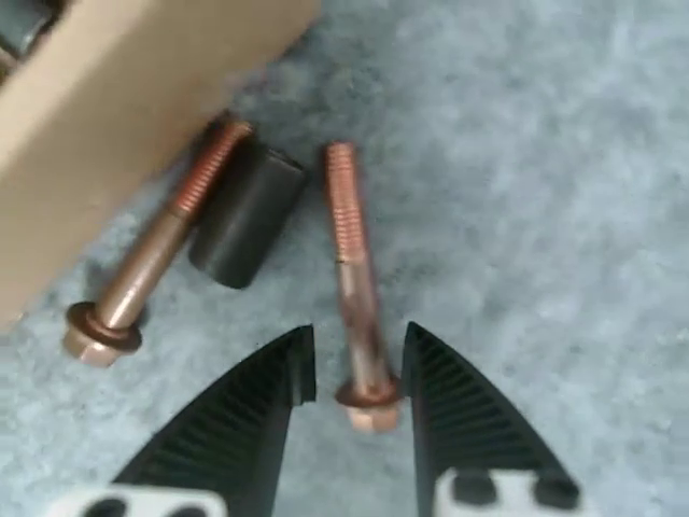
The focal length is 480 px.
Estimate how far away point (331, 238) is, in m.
0.134
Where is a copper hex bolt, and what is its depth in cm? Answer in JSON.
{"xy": [101, 334], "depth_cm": 12.5}
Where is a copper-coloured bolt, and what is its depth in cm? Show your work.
Position in the image: (369, 395)
Endpoints: (329, 144), (373, 431)
Size in the image = sqrt((373 - 329)**2 + (431 - 144)**2) = 290 px
Real size ~ 7.6 cm
Distance from the camera = focal length * real size / size in the image = 480 * 7.6 / 290 = 12.6 cm
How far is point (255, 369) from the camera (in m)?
0.107
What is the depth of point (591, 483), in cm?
14.6
